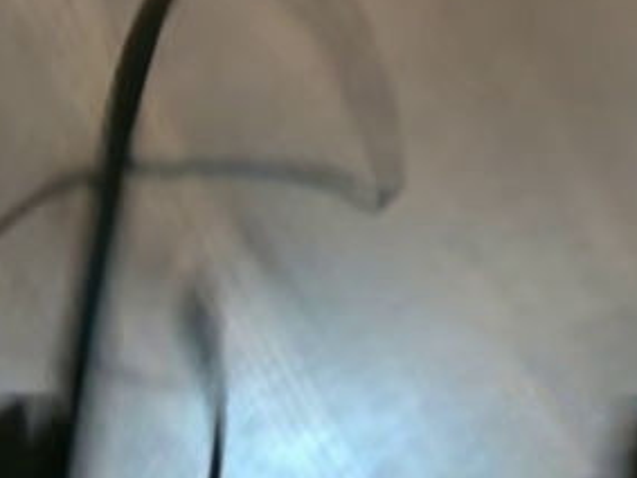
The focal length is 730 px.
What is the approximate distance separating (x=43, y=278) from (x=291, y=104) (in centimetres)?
16.2

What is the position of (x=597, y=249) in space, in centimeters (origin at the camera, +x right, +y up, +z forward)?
(17.2, -0.6, 44.6)

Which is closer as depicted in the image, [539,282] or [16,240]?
[16,240]

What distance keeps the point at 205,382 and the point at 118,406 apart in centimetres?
4.6

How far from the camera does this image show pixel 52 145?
0.389 meters

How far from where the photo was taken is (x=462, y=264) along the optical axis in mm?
429

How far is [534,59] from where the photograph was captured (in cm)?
44.2

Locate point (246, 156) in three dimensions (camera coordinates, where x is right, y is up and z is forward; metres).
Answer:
(-0.040, 0.046, 0.407)

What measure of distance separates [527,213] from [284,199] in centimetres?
14.8

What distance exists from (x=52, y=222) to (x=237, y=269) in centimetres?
10.0

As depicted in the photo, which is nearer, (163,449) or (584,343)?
(163,449)

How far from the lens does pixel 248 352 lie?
1.328ft

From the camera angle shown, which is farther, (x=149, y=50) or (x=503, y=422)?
(x=503, y=422)

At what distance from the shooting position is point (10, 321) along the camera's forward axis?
1.256 feet

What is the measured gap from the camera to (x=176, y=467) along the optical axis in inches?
15.60

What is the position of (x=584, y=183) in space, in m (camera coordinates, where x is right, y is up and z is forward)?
(0.164, 0.034, 0.446)

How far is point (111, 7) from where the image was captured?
39.6cm

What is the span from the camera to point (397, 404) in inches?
16.52

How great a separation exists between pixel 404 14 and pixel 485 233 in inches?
5.46

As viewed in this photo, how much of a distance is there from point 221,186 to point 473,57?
0.560 feet

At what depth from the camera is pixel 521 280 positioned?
0.436 meters
